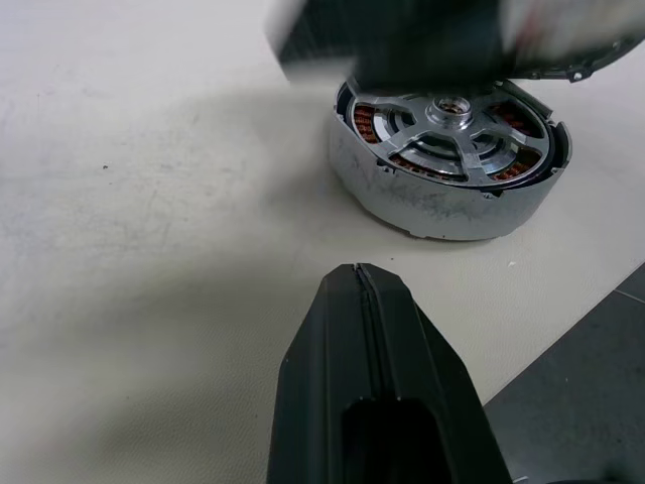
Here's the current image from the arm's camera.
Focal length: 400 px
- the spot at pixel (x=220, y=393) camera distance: 10.0 cm
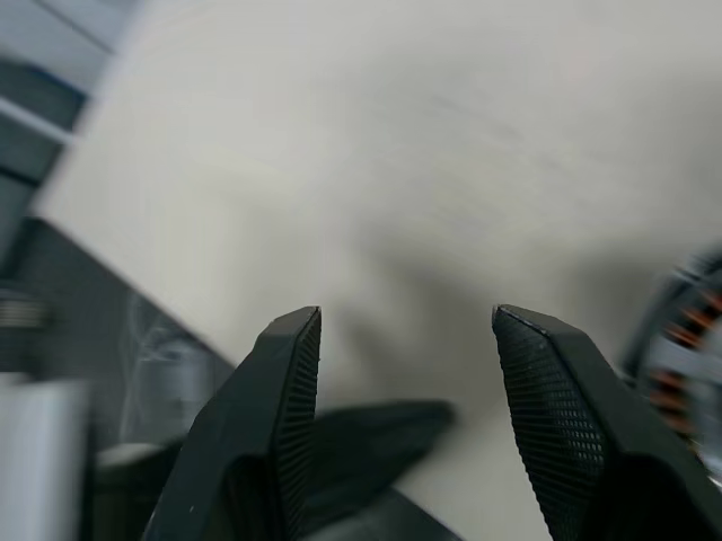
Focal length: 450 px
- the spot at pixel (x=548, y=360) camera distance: 7.4 cm
